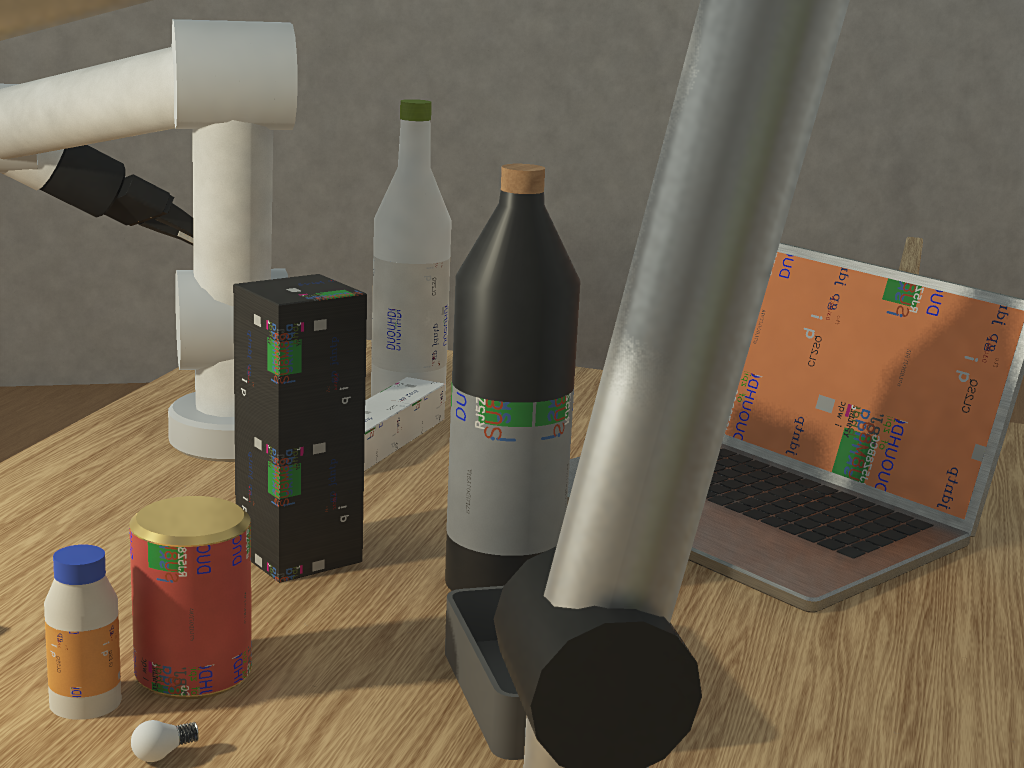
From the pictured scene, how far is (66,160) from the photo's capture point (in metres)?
1.53

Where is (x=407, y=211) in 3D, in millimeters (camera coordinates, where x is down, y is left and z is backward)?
(-166, 100, -1443)

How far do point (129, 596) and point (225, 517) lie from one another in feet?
0.59

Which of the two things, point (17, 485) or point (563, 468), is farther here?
point (17, 485)

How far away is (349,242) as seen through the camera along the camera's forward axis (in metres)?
3.96

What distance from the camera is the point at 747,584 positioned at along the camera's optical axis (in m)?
1.13

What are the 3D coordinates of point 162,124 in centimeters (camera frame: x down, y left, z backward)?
(-22.6, 30.4, -130.8)

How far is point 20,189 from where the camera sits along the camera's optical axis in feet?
12.23

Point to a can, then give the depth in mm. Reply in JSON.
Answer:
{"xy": [191, 596], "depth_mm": 914}

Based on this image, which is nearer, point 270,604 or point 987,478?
point 270,604

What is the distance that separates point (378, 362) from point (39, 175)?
15.65 inches

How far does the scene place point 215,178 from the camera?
1263mm

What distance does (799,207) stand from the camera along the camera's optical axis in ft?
13.91

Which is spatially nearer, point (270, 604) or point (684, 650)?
point (684, 650)

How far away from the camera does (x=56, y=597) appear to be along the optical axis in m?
0.89

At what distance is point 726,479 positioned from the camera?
51.91 inches

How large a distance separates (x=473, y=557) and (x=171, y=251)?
2.94m

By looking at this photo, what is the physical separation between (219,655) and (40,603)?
7.63 inches
